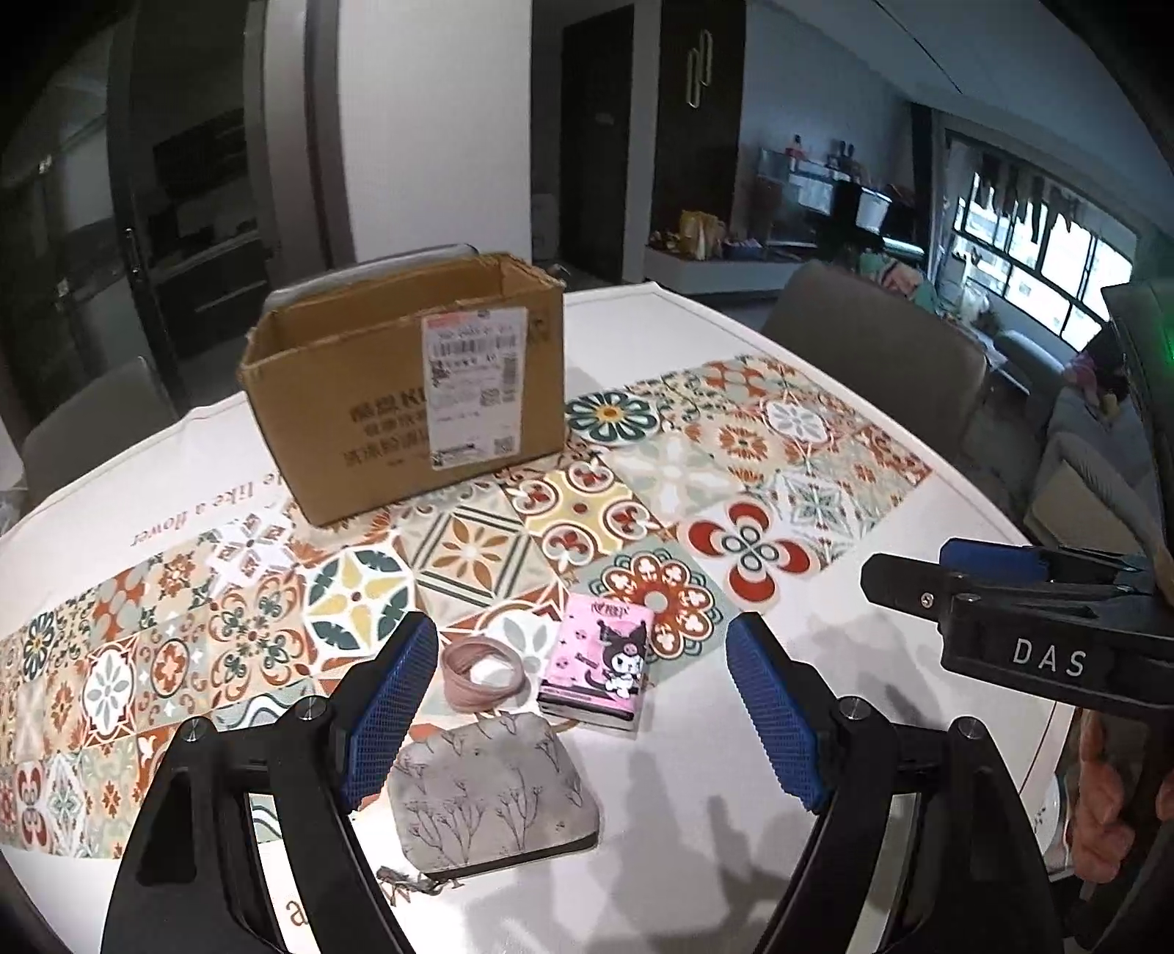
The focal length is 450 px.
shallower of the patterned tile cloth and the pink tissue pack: pink tissue pack
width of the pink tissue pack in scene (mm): 50
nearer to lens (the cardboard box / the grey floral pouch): grey floral pouch
